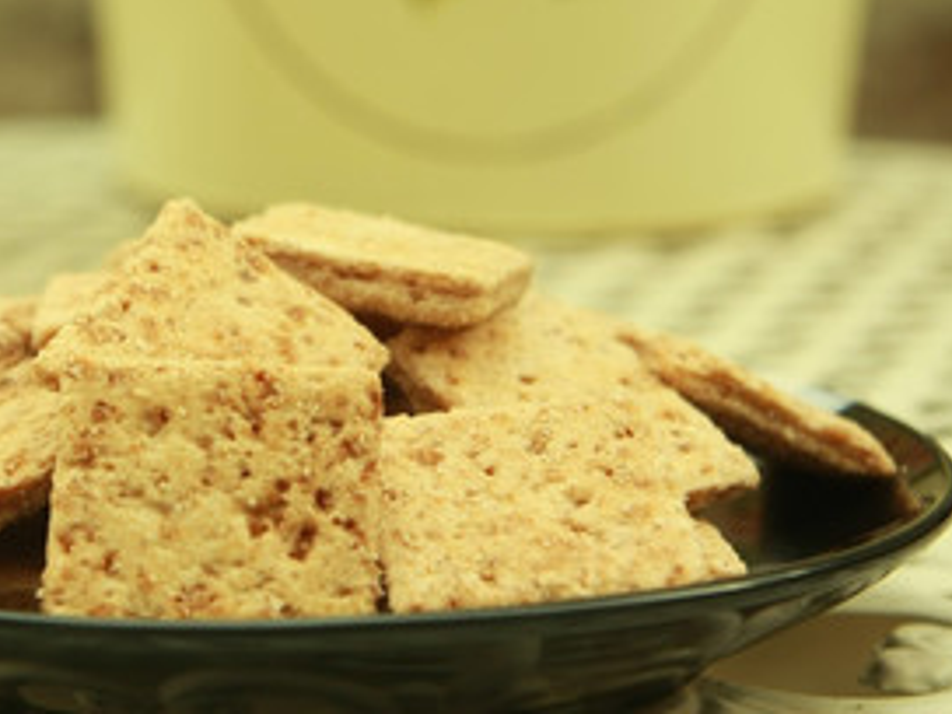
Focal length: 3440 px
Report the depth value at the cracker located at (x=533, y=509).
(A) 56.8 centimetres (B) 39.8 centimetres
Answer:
B
